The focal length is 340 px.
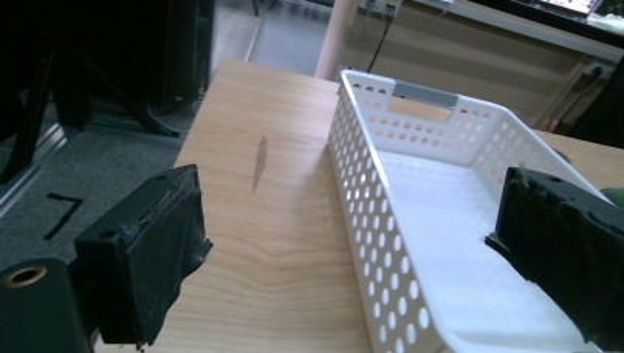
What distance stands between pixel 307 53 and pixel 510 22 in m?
1.516

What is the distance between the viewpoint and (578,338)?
25.5cm

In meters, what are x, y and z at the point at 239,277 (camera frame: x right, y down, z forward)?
(-0.049, 0.068, 0.226)

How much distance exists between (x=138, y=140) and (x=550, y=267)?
1451mm

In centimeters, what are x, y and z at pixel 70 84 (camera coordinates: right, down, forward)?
(-83.9, -32.0, 116.8)

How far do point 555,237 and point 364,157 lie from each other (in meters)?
0.180

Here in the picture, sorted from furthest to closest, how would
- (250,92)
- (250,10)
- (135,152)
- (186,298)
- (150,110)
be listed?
(250,10), (150,110), (135,152), (250,92), (186,298)

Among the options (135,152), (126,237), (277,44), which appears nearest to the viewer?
(126,237)

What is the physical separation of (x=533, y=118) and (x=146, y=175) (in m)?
1.891

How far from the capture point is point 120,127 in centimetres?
134.2

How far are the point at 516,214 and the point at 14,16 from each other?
1.347m

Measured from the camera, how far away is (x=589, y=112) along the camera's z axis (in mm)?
1380

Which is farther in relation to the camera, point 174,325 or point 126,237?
point 174,325

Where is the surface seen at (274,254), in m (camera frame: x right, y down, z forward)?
(-0.027, 0.058, 0.248)

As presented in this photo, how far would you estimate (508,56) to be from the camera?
5.153ft

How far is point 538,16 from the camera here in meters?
1.406

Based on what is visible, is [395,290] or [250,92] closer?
[395,290]

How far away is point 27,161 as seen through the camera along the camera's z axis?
1039 mm

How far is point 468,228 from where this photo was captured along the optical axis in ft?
1.079

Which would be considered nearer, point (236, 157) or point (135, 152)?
point (236, 157)

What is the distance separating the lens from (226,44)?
93.16 inches

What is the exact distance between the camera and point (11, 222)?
91.9 centimetres

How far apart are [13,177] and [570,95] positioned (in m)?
2.332
